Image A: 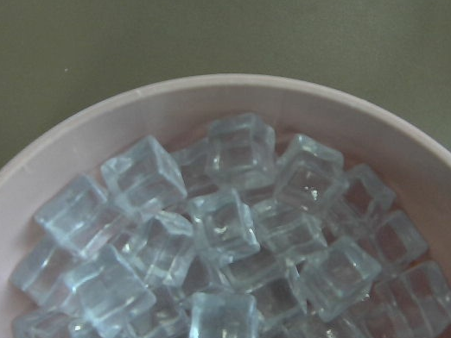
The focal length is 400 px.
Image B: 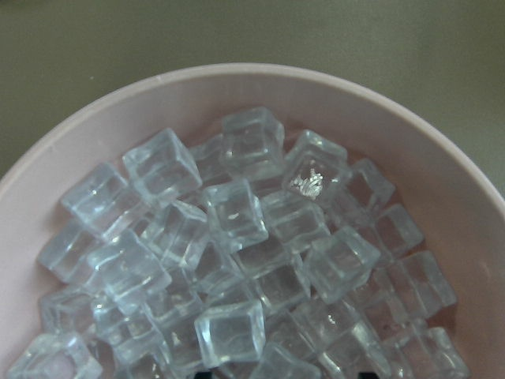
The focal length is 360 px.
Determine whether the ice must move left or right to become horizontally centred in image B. right
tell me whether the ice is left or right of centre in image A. left
